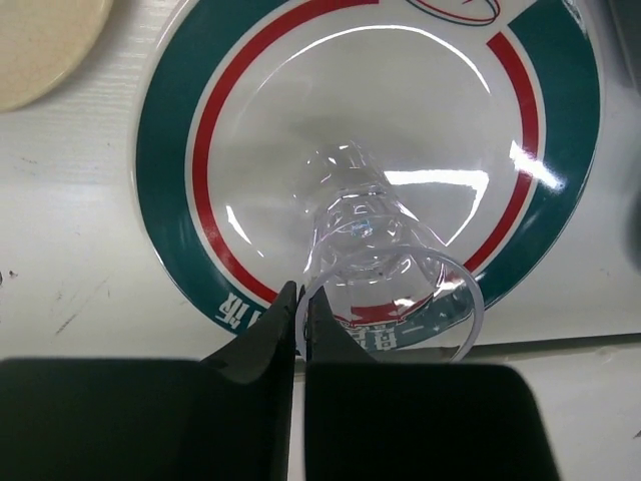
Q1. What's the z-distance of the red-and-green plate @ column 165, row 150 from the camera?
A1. Maybe 6.0 in.

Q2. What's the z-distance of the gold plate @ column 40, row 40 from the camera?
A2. Maybe 5.2 in.

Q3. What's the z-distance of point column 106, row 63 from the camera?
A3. Maybe 5.7 in.

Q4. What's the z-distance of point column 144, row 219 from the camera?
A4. Maybe 6.2 in.

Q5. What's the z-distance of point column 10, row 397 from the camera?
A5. Maybe 1.3 in.

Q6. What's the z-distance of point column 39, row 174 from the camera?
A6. Maybe 6.4 in.

